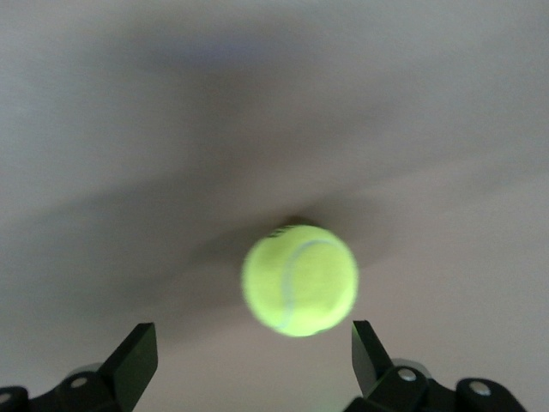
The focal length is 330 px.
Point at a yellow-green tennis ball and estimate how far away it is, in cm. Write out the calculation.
Location: (300, 270)
Edges: (242, 280), (358, 280)
Apparent span = 358 − 242 = 116 px
Actual span ≈ 7.1 cm
Depth = focal length × actual span / apparent span = 330 × 7.1 / 116 = 20.2 cm
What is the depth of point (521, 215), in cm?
23.0
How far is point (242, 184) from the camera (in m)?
0.208
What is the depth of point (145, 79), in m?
0.173
